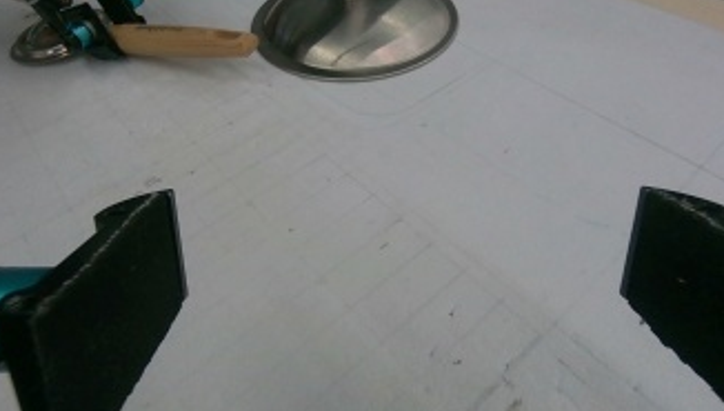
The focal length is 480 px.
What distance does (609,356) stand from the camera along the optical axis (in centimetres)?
18.5

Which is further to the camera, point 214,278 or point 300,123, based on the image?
point 300,123

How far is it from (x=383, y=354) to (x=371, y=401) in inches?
0.70

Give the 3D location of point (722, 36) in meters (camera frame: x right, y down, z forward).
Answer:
(0.235, -0.110, 0.314)

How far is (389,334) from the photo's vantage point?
0.193 meters

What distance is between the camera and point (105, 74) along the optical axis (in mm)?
313

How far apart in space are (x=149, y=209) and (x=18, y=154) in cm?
25.0

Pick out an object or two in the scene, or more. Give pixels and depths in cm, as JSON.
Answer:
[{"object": "handle", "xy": [185, 41], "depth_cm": 29.7}]

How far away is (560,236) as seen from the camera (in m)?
0.220

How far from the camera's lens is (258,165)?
0.255 meters

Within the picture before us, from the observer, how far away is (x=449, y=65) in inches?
12.02

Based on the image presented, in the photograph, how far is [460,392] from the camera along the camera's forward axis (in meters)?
0.178

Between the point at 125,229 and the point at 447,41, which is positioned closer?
the point at 125,229

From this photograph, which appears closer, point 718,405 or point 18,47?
point 718,405

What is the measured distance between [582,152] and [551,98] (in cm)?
4.4

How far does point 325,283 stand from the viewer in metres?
0.208

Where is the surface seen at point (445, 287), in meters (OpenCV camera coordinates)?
(0.035, 0.034, 0.205)
